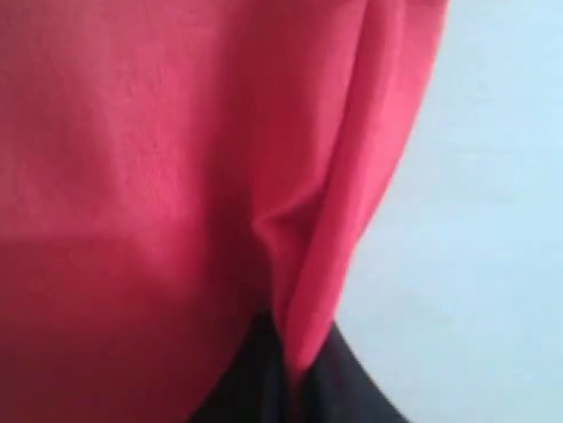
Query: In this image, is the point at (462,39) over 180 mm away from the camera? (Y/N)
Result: N
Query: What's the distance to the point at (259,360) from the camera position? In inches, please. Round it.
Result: 4
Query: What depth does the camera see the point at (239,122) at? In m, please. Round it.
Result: 0.11
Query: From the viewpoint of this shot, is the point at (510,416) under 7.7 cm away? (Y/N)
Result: N
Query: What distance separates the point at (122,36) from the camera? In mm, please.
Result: 103
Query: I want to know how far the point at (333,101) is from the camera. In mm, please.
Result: 105
